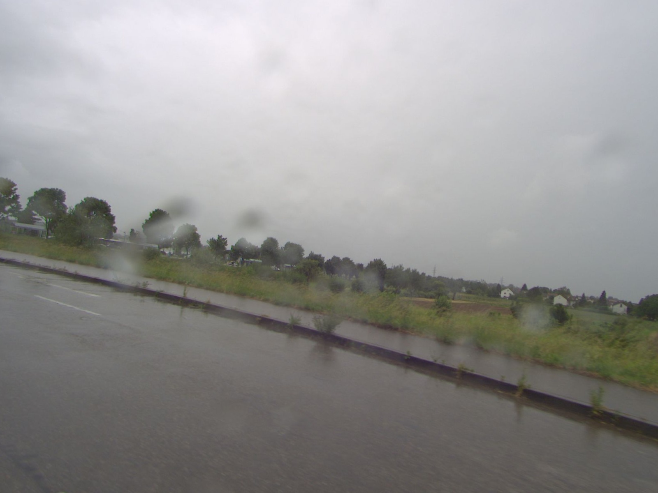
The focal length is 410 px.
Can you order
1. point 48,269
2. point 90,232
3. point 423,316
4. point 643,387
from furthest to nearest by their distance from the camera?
1. point 90,232
2. point 48,269
3. point 423,316
4. point 643,387

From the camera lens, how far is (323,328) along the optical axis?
863 centimetres

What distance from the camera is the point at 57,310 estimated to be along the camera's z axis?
8217mm

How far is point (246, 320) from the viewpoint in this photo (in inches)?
396

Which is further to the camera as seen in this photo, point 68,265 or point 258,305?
point 68,265

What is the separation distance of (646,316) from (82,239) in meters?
63.1

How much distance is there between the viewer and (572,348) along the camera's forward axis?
8.79 m

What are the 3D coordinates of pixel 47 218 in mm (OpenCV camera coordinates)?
(-52919, -5037, 79614)

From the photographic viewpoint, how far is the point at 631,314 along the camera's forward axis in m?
12.0

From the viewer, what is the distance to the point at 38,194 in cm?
8088

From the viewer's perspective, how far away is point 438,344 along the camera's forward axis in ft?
29.6

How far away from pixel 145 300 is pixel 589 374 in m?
10.9

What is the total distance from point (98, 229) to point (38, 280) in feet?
173

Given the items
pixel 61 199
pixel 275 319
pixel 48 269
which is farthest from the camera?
pixel 61 199

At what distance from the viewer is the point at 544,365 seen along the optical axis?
7.71 metres

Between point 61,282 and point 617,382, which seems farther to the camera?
point 61,282

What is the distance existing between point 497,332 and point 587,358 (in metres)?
2.25

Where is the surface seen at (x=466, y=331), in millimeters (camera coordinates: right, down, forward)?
(3524, 2103, 10152)

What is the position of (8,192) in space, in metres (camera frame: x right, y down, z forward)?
(-55.10, -8.80, 73.13)

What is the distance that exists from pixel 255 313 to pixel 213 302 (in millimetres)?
1748

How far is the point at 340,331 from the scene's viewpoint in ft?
30.8

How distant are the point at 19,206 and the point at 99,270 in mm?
74246

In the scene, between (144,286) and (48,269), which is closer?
(144,286)
